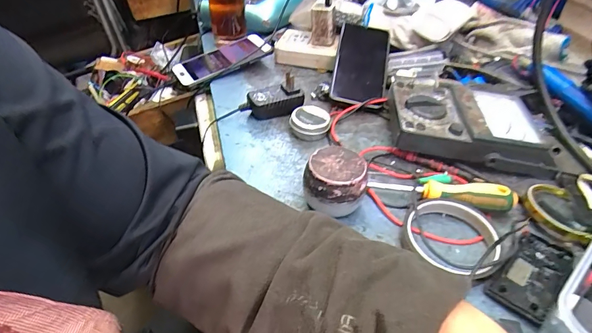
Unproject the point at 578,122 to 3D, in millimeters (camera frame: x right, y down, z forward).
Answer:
(368, -57, 491)

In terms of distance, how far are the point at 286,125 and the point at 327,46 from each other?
0.597ft

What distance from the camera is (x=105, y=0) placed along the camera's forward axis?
167.1 cm

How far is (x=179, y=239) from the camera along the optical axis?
27.2cm

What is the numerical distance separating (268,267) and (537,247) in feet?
0.904

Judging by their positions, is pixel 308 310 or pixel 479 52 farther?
pixel 479 52

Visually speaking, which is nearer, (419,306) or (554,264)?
(419,306)

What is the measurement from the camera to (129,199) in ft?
0.855

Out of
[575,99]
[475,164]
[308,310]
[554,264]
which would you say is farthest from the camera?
[575,99]

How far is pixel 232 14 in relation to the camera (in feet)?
2.147

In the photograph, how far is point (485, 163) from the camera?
43.1cm

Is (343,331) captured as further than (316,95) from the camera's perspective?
No

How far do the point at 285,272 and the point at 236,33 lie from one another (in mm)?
526

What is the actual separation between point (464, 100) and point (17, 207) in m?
0.456

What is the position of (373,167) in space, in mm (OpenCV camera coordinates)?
(91, 1, 440)

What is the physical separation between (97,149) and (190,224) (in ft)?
0.260

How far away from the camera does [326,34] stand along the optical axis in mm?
590

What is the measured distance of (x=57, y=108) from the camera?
8.73 inches

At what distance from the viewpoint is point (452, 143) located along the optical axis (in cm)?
41.9

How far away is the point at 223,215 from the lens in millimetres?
270

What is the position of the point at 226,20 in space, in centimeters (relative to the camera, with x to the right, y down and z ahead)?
(-12.2, -25.7, 66.4)

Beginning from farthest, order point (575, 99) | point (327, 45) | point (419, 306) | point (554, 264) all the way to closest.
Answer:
point (327, 45) → point (575, 99) → point (554, 264) → point (419, 306)

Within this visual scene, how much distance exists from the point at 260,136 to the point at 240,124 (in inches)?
1.55
